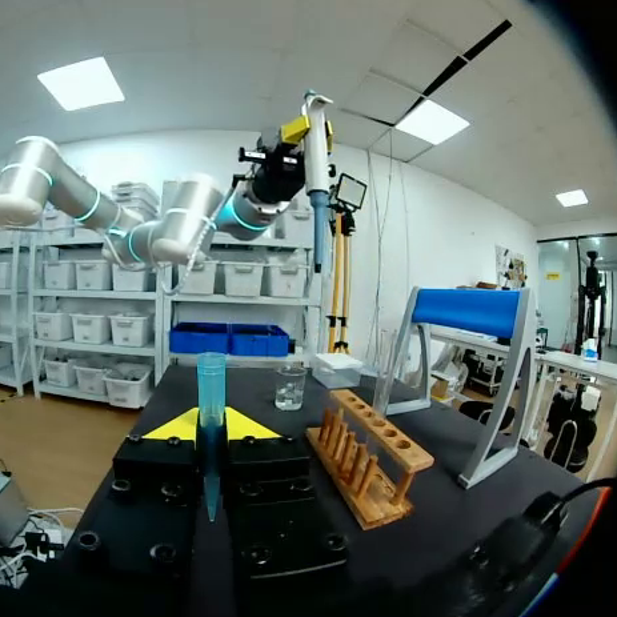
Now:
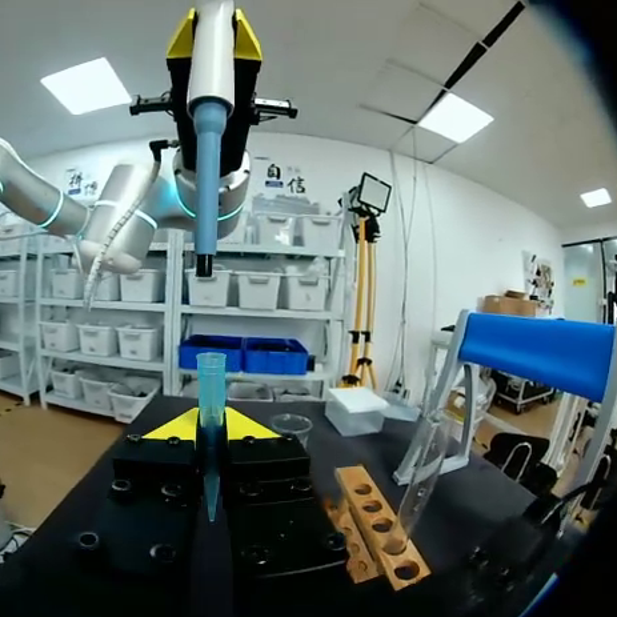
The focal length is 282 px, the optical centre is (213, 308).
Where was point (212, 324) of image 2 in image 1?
[199, 310]
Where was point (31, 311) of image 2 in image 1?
[23, 302]
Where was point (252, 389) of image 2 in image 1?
[237, 370]
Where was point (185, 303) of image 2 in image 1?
[175, 291]
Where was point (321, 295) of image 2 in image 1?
[301, 283]
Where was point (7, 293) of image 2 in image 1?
out of view
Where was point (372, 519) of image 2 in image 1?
[359, 412]
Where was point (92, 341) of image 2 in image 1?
[86, 330]
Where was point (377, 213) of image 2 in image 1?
[353, 210]
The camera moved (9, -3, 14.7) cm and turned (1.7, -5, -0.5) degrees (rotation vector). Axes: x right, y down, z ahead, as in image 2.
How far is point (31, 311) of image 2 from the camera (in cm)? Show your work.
Same point in image 1: (23, 302)
Lens distortion: too large to triangulate
Depth by eye ≈ 238.1 cm
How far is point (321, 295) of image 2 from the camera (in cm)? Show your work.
Same point in image 1: (301, 283)
Lens distortion: small
Without the rotation = (301, 283) rotated by (-1.7, 5, 0.5) degrees = (329, 292)
Parallax in x = 329 − 321 = 8 px, too small to triangulate
Depth by eye ≈ 172.8 cm
